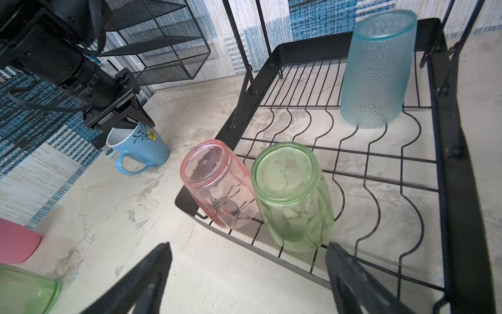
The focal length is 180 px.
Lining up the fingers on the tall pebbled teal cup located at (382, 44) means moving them 5.7 inches to the right and 4.1 inches up.
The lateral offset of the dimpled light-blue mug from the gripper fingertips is 8.7 inches to the left.
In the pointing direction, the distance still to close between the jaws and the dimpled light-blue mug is 10.4 inches.
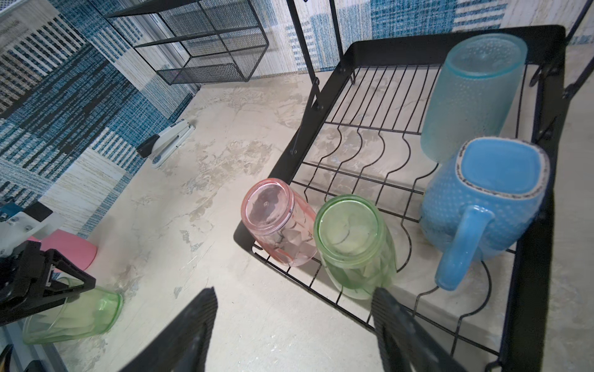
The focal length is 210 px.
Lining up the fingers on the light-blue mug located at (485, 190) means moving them 5.4 inches to the right and 0.7 inches up.
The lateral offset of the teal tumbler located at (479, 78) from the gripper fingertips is 6.6 inches to the right.
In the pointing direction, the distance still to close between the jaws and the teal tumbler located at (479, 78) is 5.8 inches.
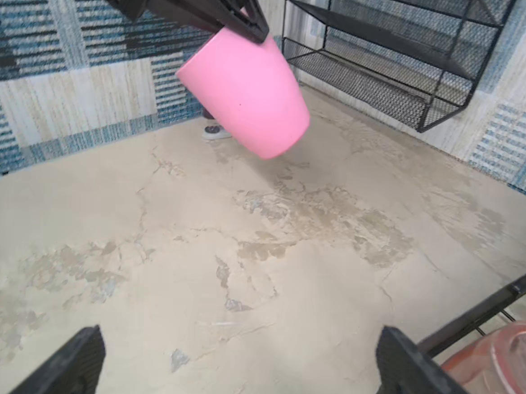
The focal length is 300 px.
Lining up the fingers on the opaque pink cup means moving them 0.1 inches to the left and 2.1 inches up.
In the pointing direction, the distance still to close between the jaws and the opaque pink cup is 6.2 inches.
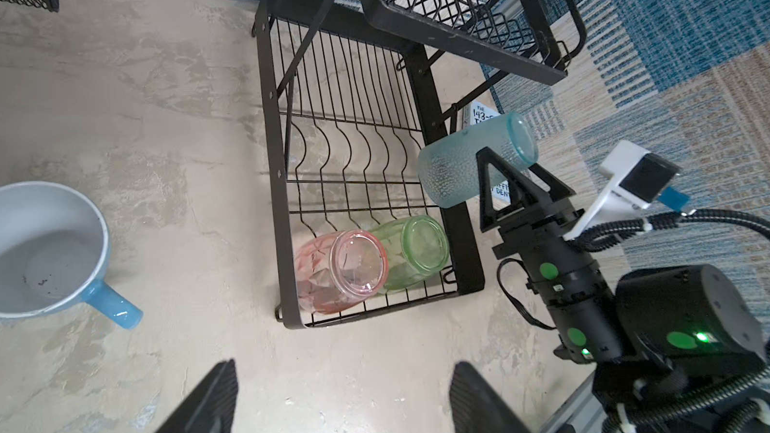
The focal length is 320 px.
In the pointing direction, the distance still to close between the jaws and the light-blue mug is 6.8 inches.
